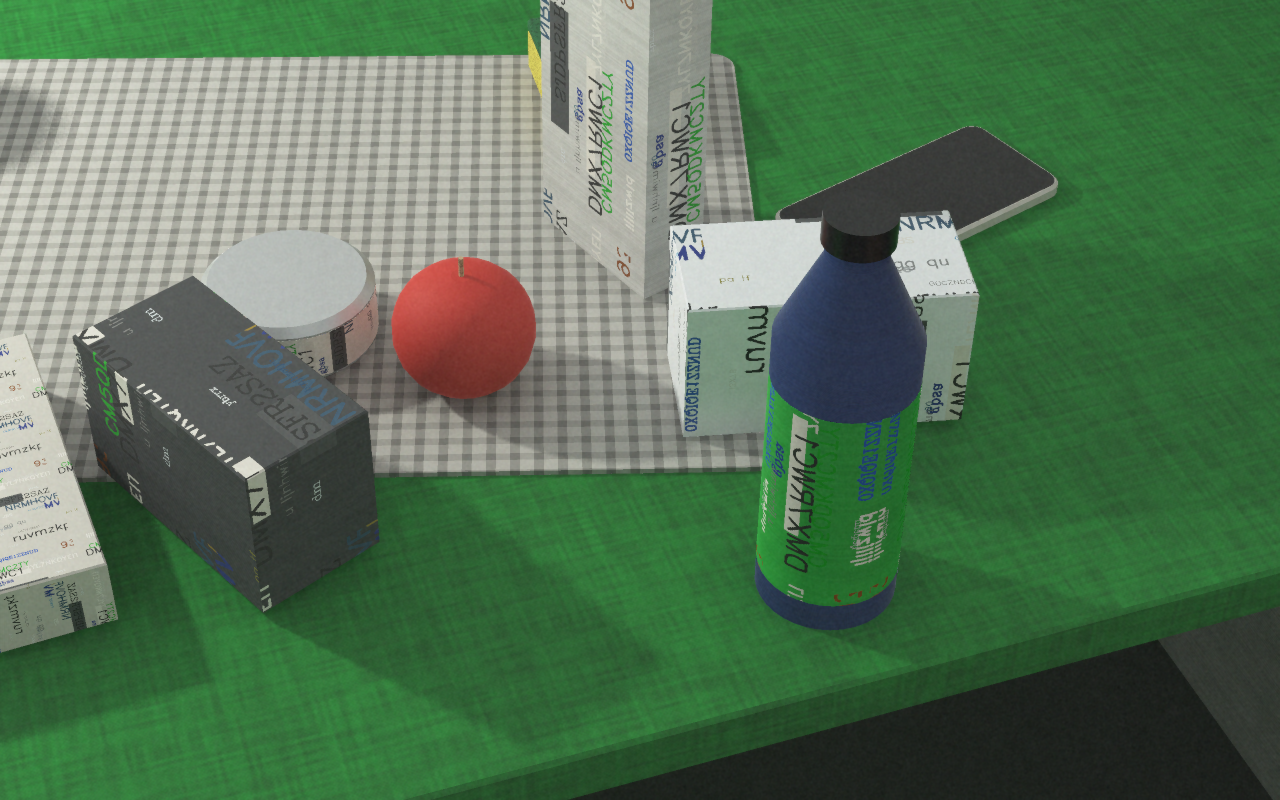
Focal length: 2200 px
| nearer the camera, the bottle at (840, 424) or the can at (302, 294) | the bottle |
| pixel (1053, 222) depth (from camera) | 1176 millimeters |
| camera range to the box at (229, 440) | 915 millimeters |
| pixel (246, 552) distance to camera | 931 millimeters |
